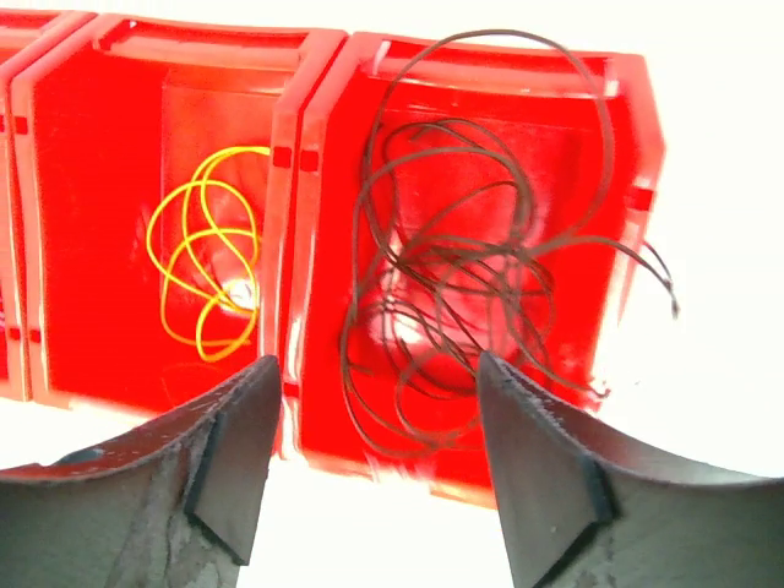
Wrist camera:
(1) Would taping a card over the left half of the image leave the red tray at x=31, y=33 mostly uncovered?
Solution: No.
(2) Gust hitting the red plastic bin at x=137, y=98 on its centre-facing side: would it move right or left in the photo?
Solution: Left.
